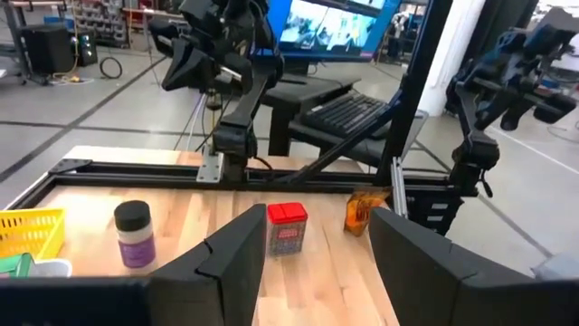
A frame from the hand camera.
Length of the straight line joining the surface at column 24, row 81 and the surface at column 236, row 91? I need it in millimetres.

It comes to 4293 millimetres.

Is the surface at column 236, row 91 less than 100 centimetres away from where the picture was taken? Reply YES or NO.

YES

